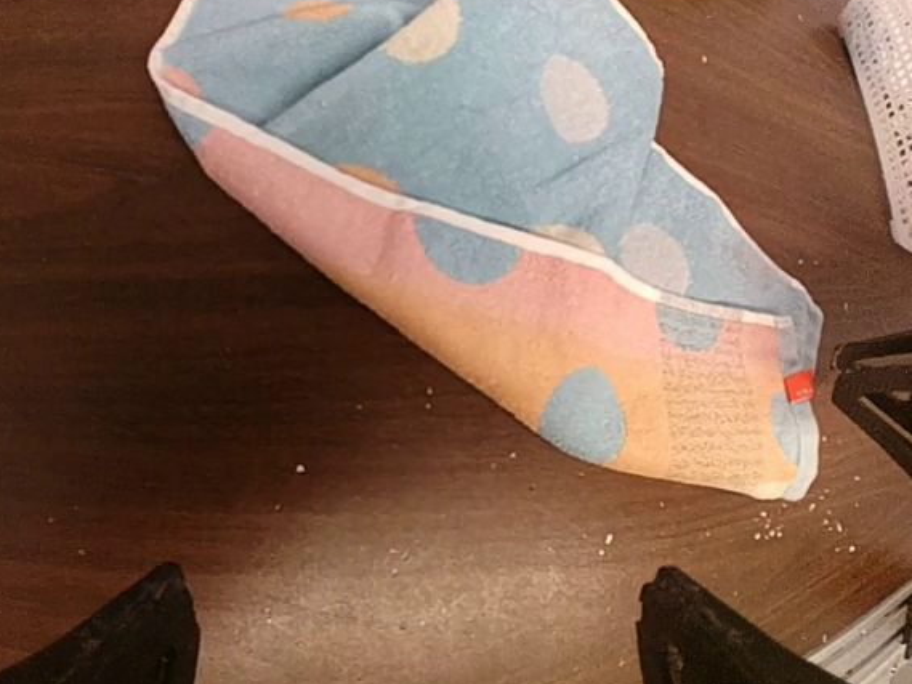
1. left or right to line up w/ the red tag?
right
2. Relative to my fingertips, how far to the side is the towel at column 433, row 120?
0.006 metres right
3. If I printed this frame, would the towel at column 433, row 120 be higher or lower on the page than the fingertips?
higher
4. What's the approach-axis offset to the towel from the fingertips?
roughly 0.166 metres
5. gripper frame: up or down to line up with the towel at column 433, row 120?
up
